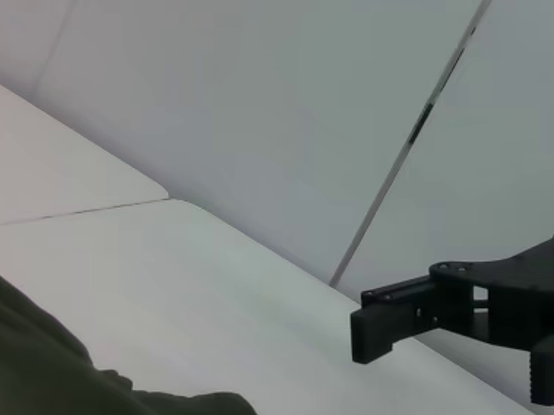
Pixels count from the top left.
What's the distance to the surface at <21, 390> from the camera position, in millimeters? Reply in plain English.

In this image, the depth of the surface at <21, 390> is roughly 438 millimeters.

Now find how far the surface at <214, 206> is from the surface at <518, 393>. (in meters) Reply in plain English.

The real-world distance between the surface at <518, 393> and the surface at <214, 206> is approximately 0.320 meters.

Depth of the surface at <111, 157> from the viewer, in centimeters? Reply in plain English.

In camera coordinates, the surface at <111, 157> has a depth of 85.4 centimeters.

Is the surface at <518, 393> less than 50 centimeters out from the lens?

No

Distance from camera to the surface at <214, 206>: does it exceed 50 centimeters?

Yes

